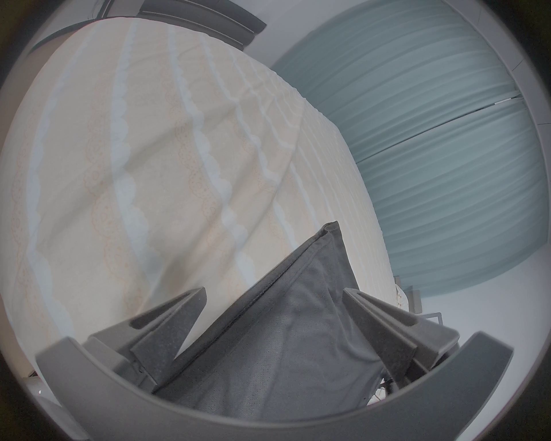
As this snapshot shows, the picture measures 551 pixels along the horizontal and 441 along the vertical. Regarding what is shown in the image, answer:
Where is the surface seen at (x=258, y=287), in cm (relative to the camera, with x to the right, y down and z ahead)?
(-1.5, 6.2, 12.9)

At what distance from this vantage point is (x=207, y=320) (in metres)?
0.091

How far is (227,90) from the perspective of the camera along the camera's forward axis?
0.181 m

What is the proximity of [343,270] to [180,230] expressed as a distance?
271 mm

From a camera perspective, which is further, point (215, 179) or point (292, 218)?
point (292, 218)

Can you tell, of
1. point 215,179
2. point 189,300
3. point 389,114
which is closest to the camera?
point 189,300

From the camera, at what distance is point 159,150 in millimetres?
98

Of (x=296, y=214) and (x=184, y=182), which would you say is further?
(x=296, y=214)

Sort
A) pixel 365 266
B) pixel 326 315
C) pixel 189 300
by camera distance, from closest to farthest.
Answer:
pixel 189 300 → pixel 326 315 → pixel 365 266

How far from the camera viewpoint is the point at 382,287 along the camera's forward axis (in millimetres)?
546

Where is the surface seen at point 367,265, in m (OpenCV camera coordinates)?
(0.297, 0.145, 0.421)

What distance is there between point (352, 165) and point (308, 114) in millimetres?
513

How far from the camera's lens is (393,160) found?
3.242 feet

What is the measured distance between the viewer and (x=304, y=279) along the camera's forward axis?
17.4cm

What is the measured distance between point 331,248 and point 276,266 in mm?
133

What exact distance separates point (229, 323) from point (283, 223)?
0.404 ft

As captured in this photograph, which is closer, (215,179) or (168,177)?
(168,177)

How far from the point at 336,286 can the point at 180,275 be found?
225 millimetres

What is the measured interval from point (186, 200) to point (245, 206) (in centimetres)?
5.6

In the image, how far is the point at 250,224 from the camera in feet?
0.468

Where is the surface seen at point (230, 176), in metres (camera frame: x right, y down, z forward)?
(-0.045, -0.045, 0.144)

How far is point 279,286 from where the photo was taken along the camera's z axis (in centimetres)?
14.3

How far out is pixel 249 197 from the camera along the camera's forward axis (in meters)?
0.153
